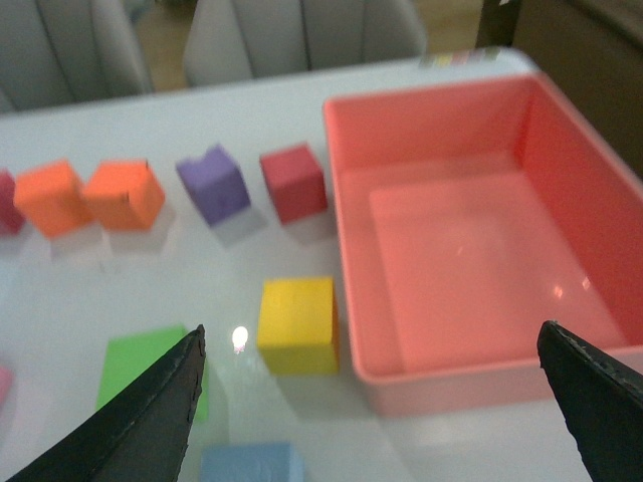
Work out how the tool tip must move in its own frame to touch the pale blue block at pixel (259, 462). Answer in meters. left: 0.051 meters / down: 0.197 meters / forward: 0.086 meters
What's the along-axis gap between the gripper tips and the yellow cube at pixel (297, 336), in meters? 0.170 meters
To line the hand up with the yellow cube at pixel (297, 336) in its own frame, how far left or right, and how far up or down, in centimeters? left: 2.8 centimeters / down: 15.8 centimeters
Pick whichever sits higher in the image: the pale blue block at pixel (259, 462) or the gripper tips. the gripper tips
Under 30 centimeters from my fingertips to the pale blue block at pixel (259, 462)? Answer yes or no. yes
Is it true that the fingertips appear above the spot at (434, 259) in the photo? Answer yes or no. no
